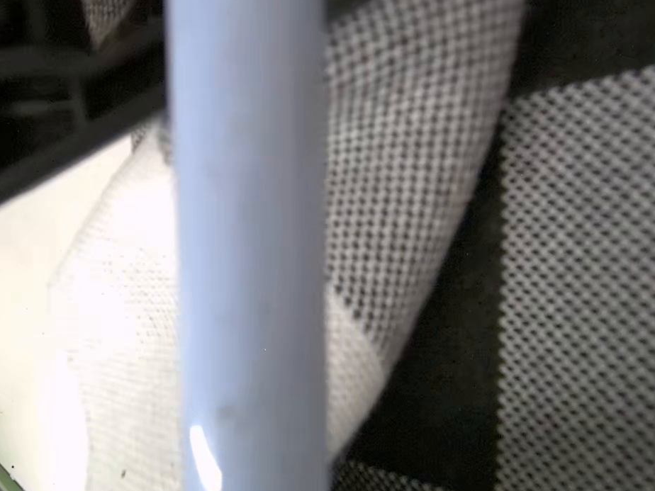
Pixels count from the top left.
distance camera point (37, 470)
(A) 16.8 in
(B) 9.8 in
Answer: B
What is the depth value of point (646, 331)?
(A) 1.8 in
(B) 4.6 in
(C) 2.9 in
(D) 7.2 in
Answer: C
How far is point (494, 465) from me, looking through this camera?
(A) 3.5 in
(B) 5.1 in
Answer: A
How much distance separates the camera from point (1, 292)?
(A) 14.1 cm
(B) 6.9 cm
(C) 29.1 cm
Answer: C
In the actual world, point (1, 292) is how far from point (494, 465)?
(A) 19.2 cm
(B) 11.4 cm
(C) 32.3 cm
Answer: C
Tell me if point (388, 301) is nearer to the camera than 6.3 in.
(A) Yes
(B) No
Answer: A
